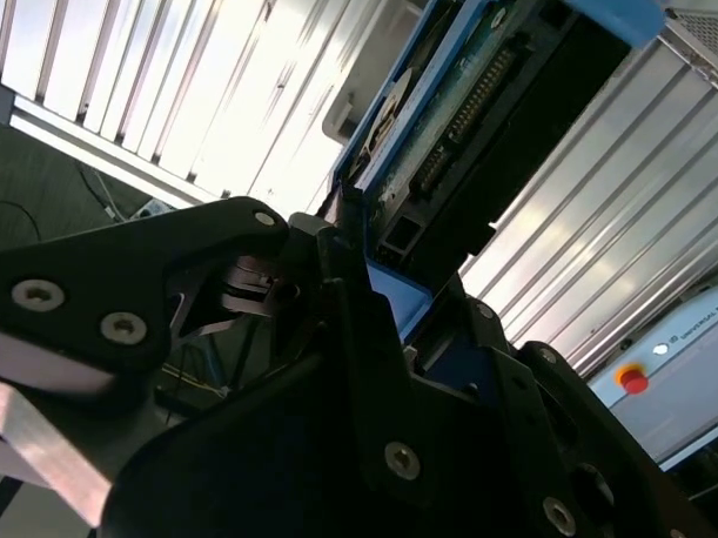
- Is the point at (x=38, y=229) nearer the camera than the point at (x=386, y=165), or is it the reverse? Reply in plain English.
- Of the two, the point at (x=38, y=229) and the point at (x=386, y=165), the one nearest the camera is the point at (x=386, y=165).
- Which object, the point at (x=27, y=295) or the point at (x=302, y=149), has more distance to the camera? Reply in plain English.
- Of the pair the point at (x=27, y=295) and the point at (x=302, y=149), the one farther out is the point at (x=302, y=149).
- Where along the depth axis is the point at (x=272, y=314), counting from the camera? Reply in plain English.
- The z-distance from the camera to the point at (x=272, y=314) is 11.4 cm.
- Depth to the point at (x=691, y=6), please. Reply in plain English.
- The camera sees the point at (x=691, y=6) at a depth of 30.7 cm.
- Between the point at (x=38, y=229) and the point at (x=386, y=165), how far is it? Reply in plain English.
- The 3D distance between the point at (x=386, y=165) and the point at (x=38, y=229) comes to 165.1 cm.
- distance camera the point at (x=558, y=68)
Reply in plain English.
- The point at (x=558, y=68) appears at a camera distance of 10.7 cm.
